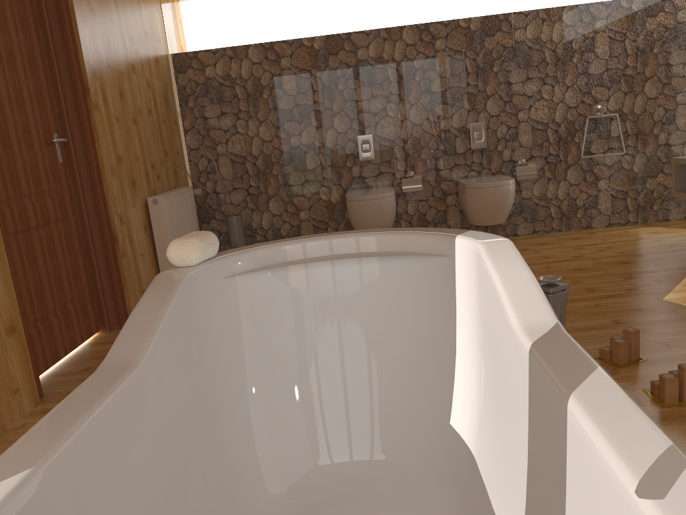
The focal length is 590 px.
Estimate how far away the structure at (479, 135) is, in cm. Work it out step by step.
Edge pixels: (477, 122), (479, 148)
Actual span ≈ 20.4 cm
Apparent span = √((479 - 477)² + (148 - 122)²) = 26 px
Distance from the camera = focal length × actual span / apparent span = 590 × 20.4 / 26 = 462.9 cm
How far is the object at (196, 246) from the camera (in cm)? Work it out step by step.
Edge pixels: (168, 259), (217, 237)
Actual span ≈ 14.0 cm
Apparent span = √((217 - 168)² + (259 - 237)²) = 54 px
Distance from the camera = focal length × actual span / apparent span = 590 × 14.0 / 54 = 153.0 cm
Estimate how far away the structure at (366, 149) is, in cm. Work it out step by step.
Edge pixels: (365, 134), (367, 160)
Actual span ≈ 20.5 cm
Apparent span = √((367 - 365)² + (160 - 134)²) = 26 px
Distance from the camera = focal length × actual span / apparent span = 590 × 20.5 / 26 = 465.2 cm
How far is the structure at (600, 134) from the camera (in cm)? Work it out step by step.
Edge pixels: (599, 104), (599, 156)
Actual span ≈ 39.4 cm
Apparent span = 156 - 104 = 52 px
Distance from the camera = focal length × actual span / apparent span = 590 × 39.4 / 52 = 447.0 cm
